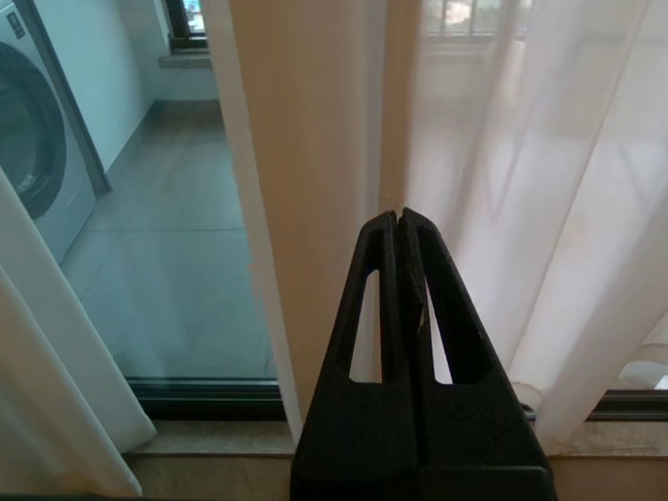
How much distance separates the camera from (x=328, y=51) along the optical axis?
42.5 centimetres

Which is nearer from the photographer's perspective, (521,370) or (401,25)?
(401,25)

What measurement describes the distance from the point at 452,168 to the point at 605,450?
842 mm

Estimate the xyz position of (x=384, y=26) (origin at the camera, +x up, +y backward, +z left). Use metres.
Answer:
(0.189, -0.409, -0.043)

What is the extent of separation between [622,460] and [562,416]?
0.23m

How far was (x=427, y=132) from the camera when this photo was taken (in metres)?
0.56

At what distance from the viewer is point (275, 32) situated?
0.42m

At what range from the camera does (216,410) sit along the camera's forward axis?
1.11 meters

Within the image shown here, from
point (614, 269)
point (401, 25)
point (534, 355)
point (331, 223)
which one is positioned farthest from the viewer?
point (534, 355)

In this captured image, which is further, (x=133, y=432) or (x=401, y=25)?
(x=133, y=432)

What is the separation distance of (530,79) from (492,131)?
0.07 meters

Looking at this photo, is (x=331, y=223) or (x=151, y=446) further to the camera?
(x=151, y=446)

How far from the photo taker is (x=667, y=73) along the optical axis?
1.751ft

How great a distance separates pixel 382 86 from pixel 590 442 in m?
1.01

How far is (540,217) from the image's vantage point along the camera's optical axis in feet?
2.26

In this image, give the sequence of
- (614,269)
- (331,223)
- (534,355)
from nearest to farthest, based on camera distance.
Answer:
1. (331,223)
2. (614,269)
3. (534,355)

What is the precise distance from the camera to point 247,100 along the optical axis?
453 mm

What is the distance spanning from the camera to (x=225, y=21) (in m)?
0.40

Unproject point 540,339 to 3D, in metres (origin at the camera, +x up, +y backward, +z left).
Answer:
(-0.178, -0.949, -0.411)

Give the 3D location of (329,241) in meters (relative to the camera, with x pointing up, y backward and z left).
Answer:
(0.010, -0.589, 0.003)

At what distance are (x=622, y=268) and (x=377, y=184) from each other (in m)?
0.45

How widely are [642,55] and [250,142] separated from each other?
1.456 feet

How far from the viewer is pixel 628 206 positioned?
0.67 meters
